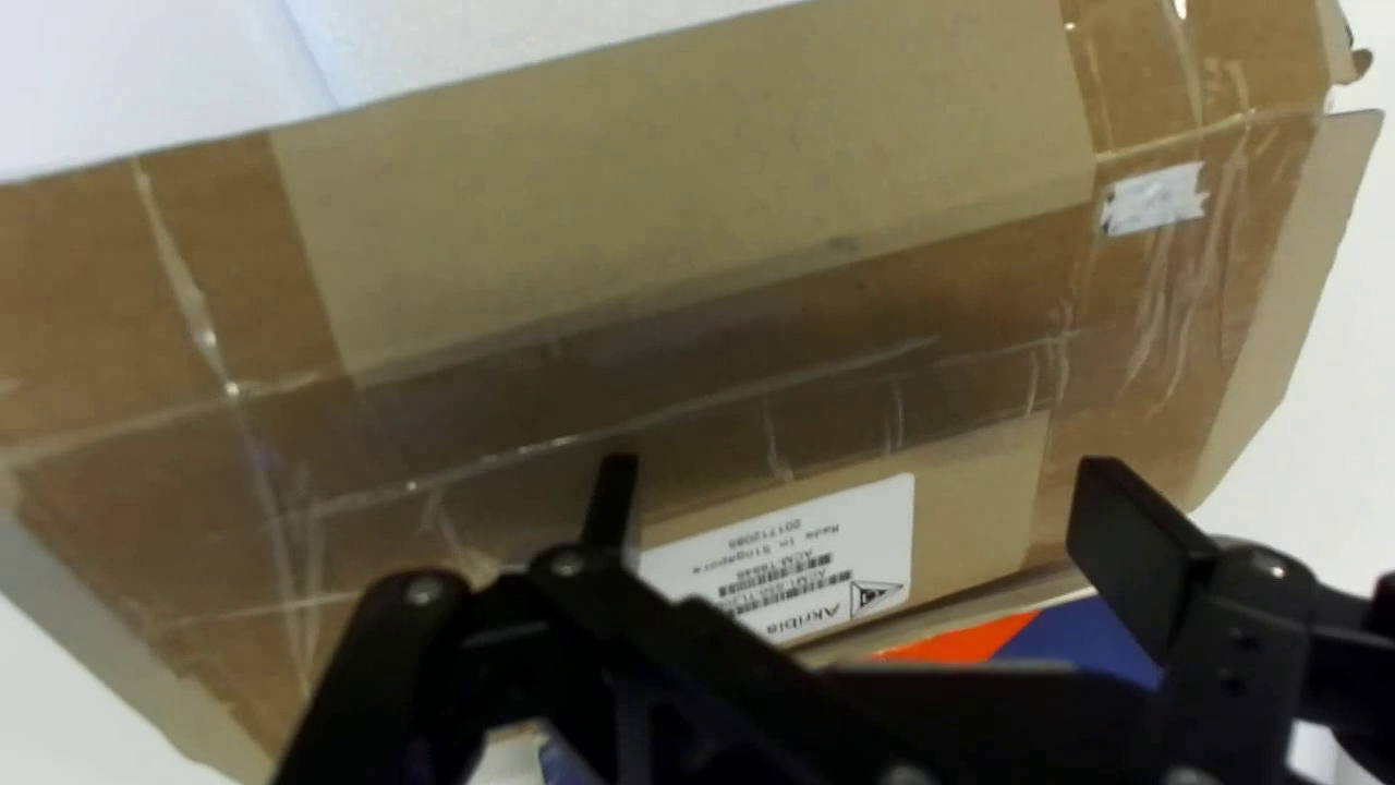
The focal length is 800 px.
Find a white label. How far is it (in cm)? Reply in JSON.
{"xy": [1155, 200], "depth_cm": 14.5}
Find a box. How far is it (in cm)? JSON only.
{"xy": [825, 246], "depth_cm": 13.9}
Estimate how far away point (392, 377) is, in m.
0.134
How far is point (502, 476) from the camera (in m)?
0.150
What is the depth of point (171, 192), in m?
0.119
